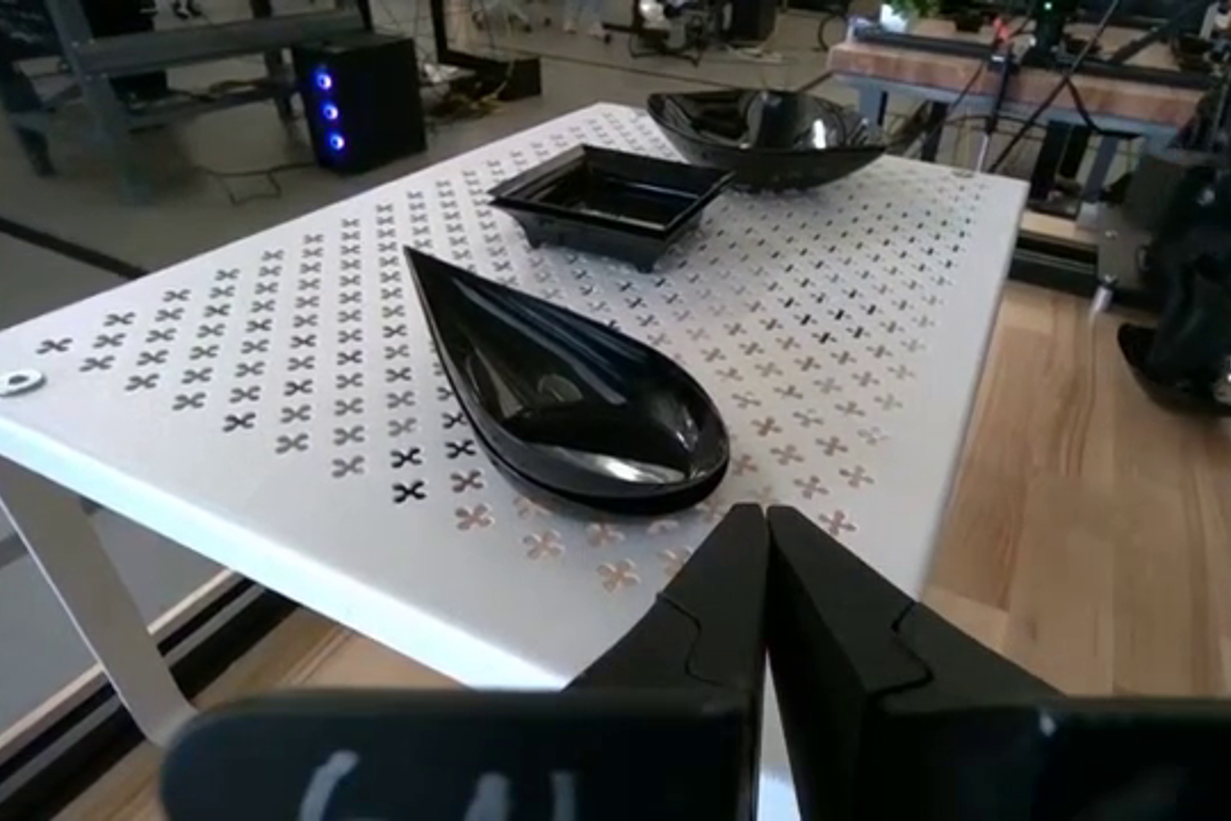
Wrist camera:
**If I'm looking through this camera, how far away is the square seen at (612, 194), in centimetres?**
27 cm

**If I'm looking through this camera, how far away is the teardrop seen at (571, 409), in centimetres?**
16 cm

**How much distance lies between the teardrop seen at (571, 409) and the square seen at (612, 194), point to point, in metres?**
0.13 m

